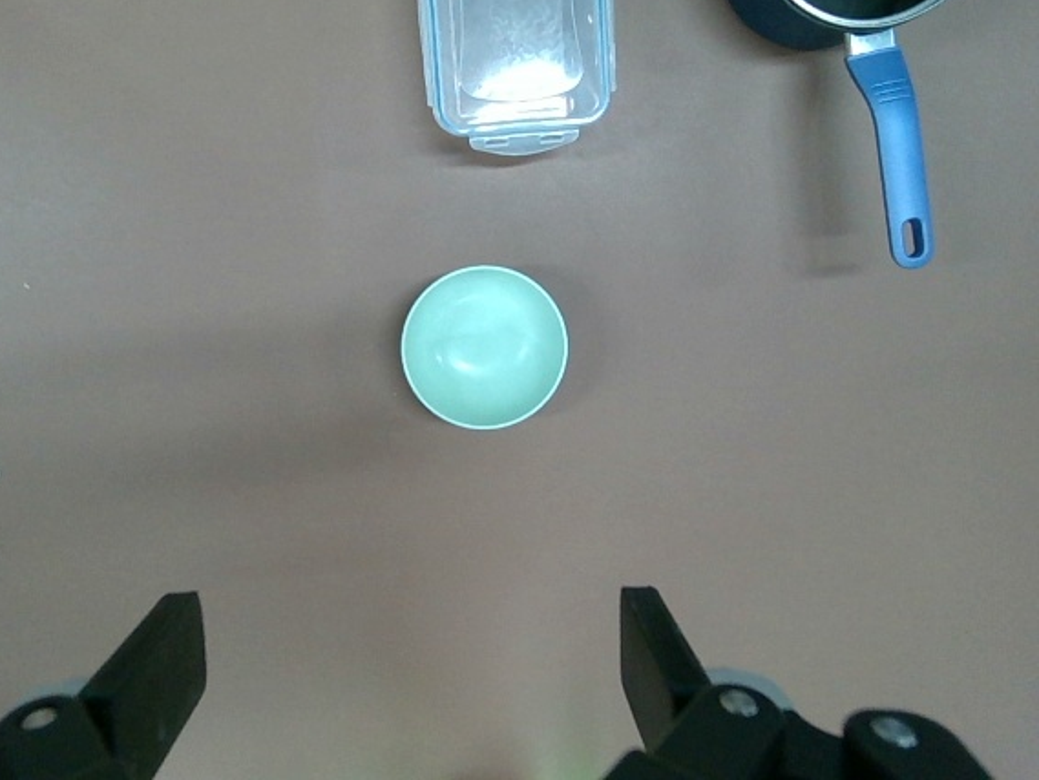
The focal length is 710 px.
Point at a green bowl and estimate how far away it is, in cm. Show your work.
Position in the image: (484, 337)
Endpoints: (402, 347), (566, 347)
Size in pixels = 566 − 402 = 164 px
Physical size ≈ 13.8 cm
Depth = focal length × physical size / size in pixels = 710 × 13.8 / 164 = 59.7 cm
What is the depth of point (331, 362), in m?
0.620
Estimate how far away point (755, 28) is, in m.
0.560
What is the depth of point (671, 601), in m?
0.653
